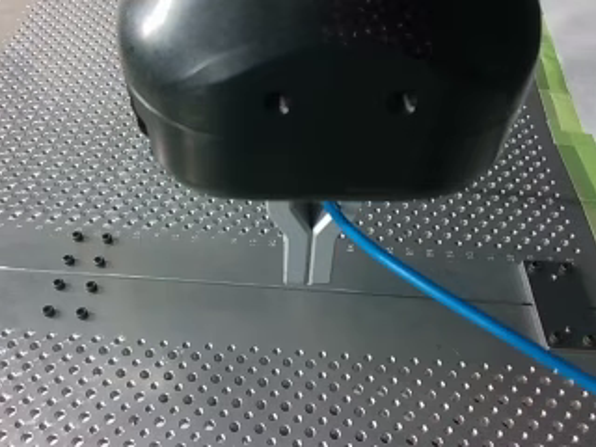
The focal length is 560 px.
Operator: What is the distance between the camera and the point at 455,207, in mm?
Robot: 626 millimeters
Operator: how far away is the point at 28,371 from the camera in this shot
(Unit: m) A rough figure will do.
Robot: 0.46 meters
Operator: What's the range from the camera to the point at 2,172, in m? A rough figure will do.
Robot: 0.62 meters
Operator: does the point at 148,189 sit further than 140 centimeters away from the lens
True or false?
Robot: false
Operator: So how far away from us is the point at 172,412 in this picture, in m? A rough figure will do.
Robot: 0.45 meters
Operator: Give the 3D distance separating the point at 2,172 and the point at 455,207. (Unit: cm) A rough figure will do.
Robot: 50 centimeters
